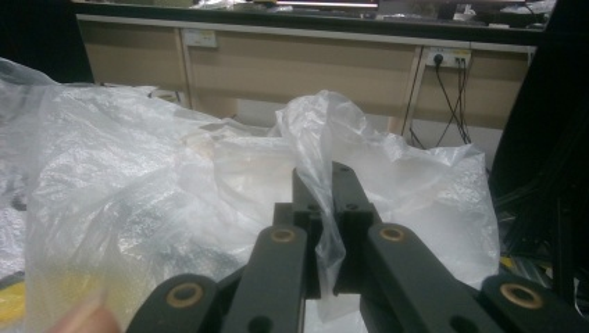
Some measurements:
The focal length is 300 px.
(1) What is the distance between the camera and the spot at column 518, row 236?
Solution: 44.6 inches
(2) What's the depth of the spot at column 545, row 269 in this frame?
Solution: 43.7 inches
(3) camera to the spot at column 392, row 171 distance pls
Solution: 6.0 inches
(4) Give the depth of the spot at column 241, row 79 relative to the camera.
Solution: 63.7 inches
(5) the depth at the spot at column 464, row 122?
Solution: 57.1 inches
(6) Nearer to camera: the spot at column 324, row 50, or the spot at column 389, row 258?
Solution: the spot at column 389, row 258
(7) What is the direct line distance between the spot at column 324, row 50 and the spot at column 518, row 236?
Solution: 44.3 inches
